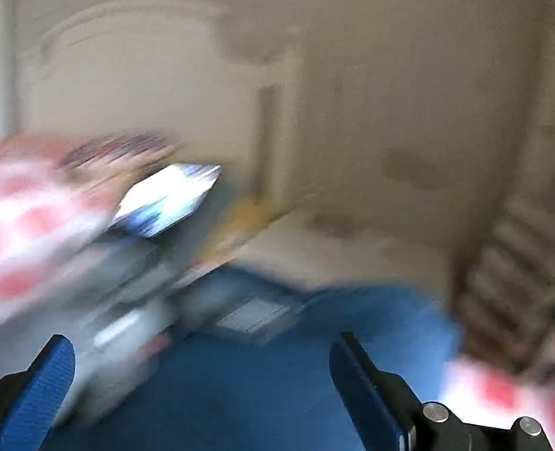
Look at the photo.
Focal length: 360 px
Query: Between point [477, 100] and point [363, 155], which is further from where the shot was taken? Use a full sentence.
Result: Of point [363, 155] and point [477, 100], the camera is farther from point [363, 155].
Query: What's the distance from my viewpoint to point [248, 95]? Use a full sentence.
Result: Point [248, 95] is at a depth of 107.4 centimetres.
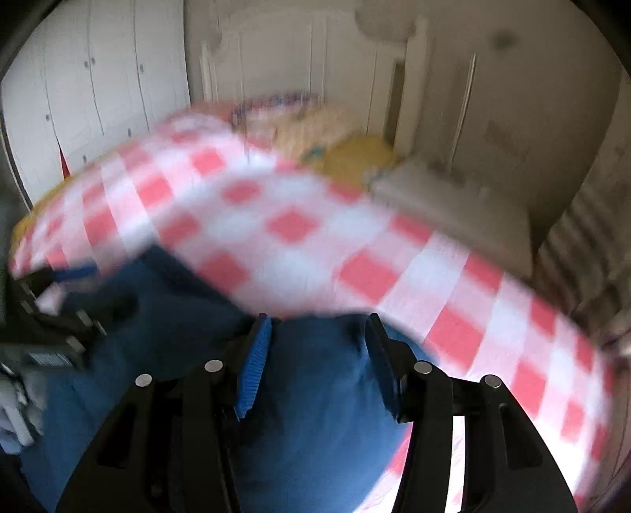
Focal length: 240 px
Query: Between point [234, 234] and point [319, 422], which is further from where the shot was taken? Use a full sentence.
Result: Of point [319, 422] and point [234, 234], the camera is farther from point [234, 234].
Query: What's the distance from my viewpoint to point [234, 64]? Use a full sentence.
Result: Point [234, 64] is at a depth of 107.8 centimetres.
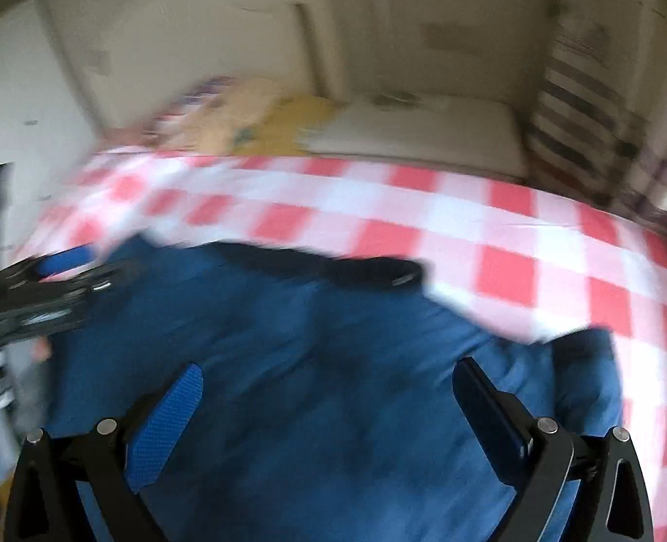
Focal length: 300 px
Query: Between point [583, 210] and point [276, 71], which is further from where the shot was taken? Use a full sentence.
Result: Of point [276, 71] and point [583, 210], the camera is farther from point [276, 71].
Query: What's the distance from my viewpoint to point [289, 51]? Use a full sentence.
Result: Point [289, 51] is at a depth of 81.4 centimetres.
